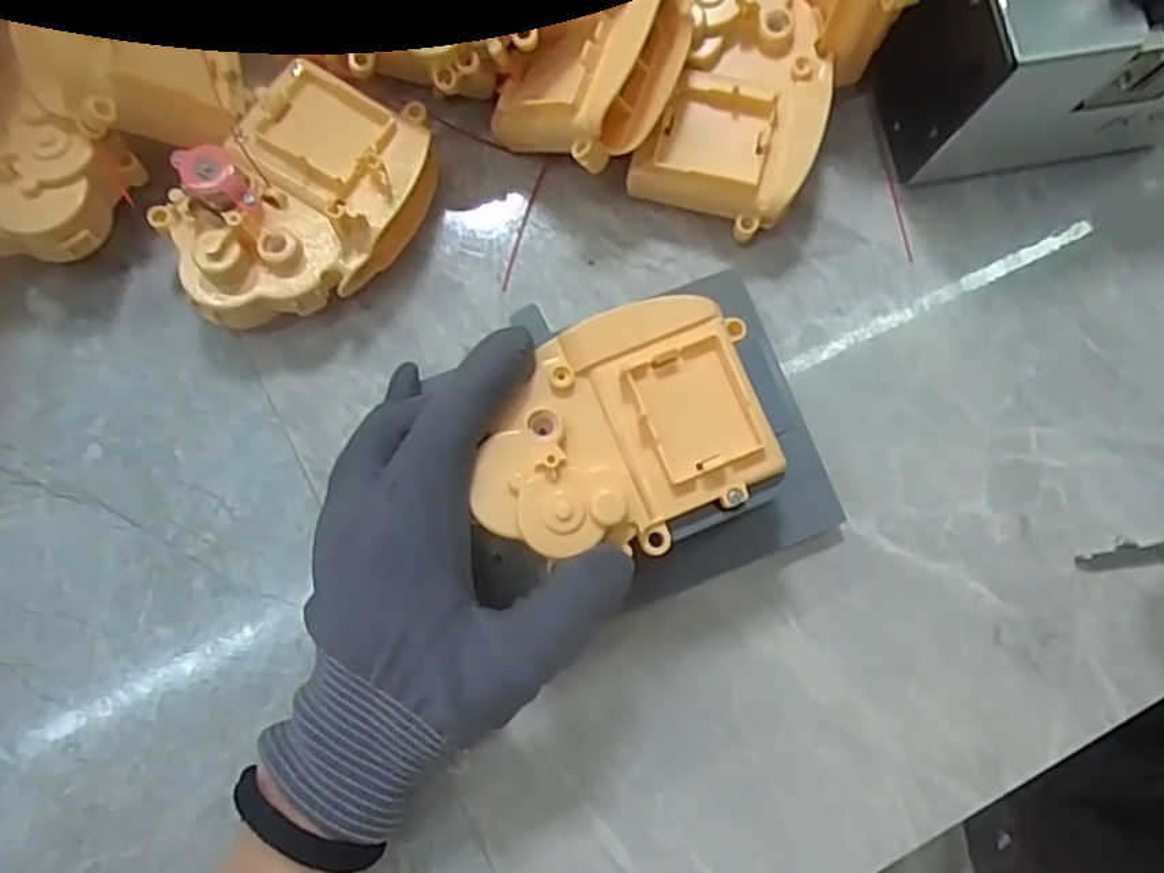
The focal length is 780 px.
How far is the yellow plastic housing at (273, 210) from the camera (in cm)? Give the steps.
Edge pixels: (184, 292), (424, 107)
Actual span ~ 11.2 cm
Span in the image = sqrt((424 - 184)**2 + (292 - 107)**2) = 303 px
Distance from the camera = focal length * actual span / span in the image = 780 * 11.2 / 303 = 28.8 cm
